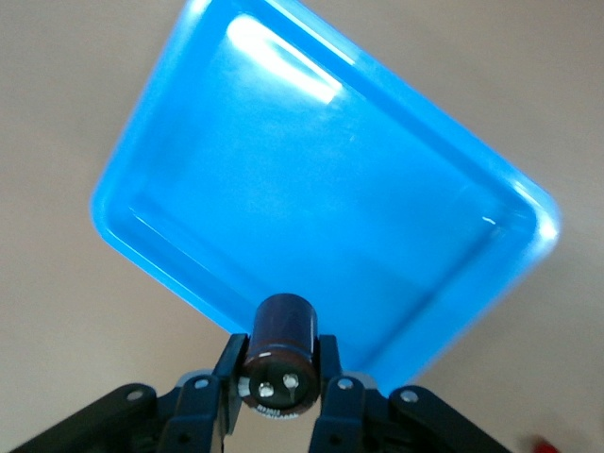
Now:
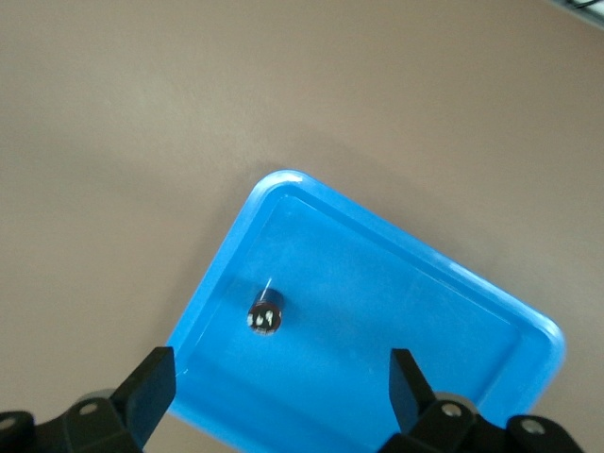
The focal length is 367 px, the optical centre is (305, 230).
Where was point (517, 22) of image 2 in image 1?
out of view
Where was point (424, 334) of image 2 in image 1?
[393, 202]
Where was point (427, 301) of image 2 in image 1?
[402, 162]
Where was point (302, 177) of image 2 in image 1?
out of view
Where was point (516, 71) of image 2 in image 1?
out of view
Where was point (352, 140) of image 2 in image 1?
out of view
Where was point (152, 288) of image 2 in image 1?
[100, 116]
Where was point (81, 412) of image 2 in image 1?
on the gripper
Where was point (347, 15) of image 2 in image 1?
out of view
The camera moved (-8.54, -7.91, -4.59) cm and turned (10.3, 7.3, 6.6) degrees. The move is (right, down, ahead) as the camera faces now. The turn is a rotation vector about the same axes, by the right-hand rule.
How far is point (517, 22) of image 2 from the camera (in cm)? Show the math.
In image 1: out of view, so can't triangulate
Estimated depth ≈ 33.6 cm
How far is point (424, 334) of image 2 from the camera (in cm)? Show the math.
In image 1: (393, 202)
Lens distortion: small
With the camera's turn undone = (393, 202) rotated by (-10.3, -7.3, -6.6) degrees = (345, 261)
Parallax in x = 345 - 424 = -79 px
Pixels from centre = 345 - 305 = 40 px
Depth = (focal length × move right - pixels from centre × move ahead) / parallax = (367 × (-8.54) - 40 × (-4.59)) / (-79) = (-3134.18 - (-183.6)) / (-79) = -2950.58 / (-79) = 37.3 cm
